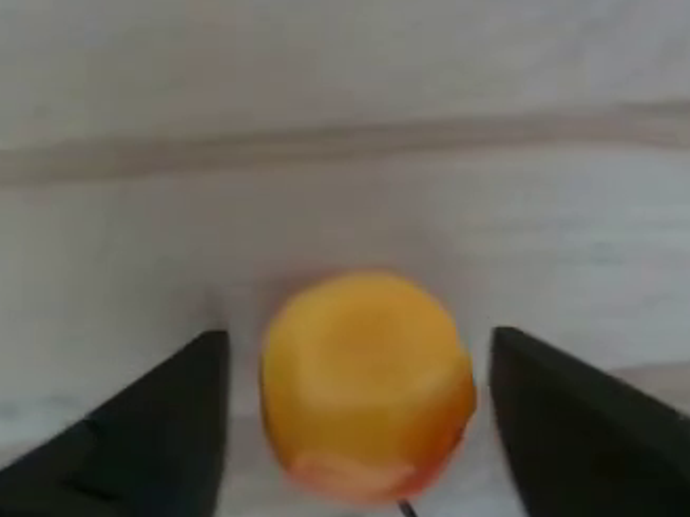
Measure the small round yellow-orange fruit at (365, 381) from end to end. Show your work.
Real span ≈ 3.0 cm
Opposite edges: (332, 495), (396, 277)
Span in the image = √((396 − 332)² + (495 − 277)²) = 227 px
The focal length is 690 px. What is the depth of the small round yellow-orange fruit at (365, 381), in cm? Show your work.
Distance from the camera = focal length × real span ÷ span in the image = 690 × 3.0 ÷ 227 = 9.1 cm
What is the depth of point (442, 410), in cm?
8.8
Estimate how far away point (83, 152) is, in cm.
9.6
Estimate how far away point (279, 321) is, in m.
0.097
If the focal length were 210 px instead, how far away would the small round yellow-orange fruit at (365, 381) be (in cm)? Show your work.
Distance from the camera = focal length × real span ÷ span in the image = 210 × 3.0 ÷ 227 = 2.8 cm
